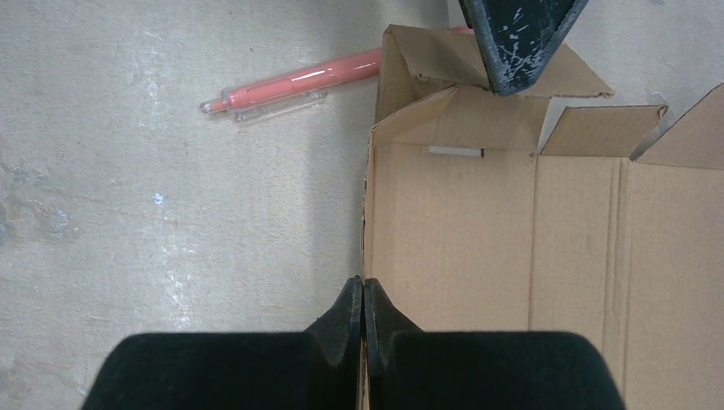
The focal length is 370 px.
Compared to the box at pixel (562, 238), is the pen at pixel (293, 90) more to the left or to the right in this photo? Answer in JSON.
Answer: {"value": "left"}
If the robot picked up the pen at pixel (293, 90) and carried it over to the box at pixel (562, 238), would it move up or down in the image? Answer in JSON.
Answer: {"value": "down"}
